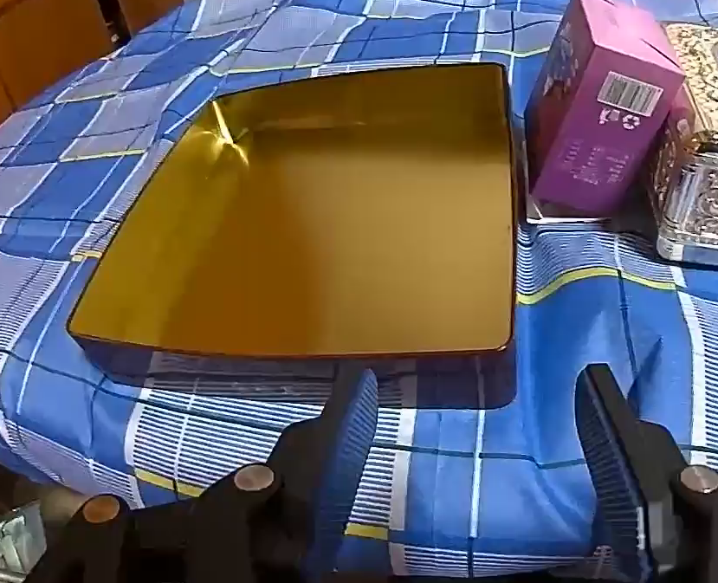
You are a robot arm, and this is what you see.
When the point at (x=264, y=126) and the point at (x=404, y=410) are compared by camera distance, the farther is the point at (x=264, y=126).
In this image, the point at (x=603, y=218) is behind the point at (x=288, y=486) by roughly 24.0 cm.
The point at (x=603, y=218) and the point at (x=288, y=486) are 30.7 cm apart.
In this image, the depth of the point at (x=568, y=537) is roughly 22.6 cm.
The point at (x=55, y=462) lies at roughly 33.7 cm from the camera.
